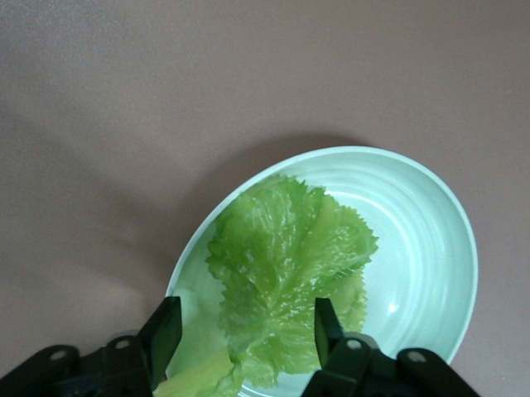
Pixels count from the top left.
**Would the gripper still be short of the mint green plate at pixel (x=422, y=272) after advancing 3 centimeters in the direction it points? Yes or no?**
Yes.

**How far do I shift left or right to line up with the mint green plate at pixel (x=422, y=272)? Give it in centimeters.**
11 right

